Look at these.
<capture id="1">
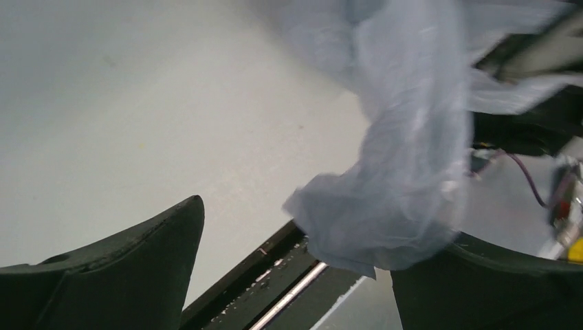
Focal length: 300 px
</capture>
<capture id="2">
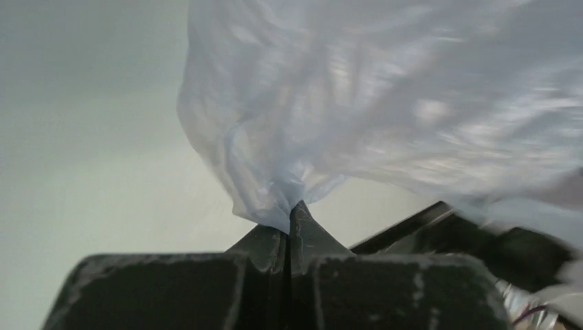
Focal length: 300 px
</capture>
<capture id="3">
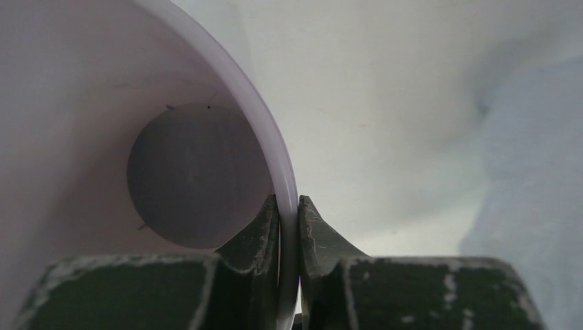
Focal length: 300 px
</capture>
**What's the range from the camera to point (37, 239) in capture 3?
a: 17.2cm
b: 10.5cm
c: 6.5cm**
a

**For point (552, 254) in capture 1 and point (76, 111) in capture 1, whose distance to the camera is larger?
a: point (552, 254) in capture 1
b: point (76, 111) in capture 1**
a

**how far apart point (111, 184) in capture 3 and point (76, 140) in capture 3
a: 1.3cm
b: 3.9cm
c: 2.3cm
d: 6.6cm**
b

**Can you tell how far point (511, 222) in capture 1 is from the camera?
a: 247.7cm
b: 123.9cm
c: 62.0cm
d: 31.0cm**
c

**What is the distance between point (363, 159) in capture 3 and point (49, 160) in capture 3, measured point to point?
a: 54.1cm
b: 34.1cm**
b

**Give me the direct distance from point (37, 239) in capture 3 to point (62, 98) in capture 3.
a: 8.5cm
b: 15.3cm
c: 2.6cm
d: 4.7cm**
a

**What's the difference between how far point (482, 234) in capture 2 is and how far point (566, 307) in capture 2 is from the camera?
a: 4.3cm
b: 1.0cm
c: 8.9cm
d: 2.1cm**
c

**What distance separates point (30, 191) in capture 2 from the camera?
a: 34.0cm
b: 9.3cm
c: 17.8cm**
c

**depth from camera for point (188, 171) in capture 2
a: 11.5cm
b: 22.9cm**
b

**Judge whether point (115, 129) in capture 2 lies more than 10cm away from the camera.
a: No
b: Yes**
b

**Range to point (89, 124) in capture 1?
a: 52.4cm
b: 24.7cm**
b

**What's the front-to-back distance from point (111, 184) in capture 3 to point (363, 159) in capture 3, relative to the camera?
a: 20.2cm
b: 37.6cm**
a

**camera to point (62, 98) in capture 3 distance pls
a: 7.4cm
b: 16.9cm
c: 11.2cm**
b

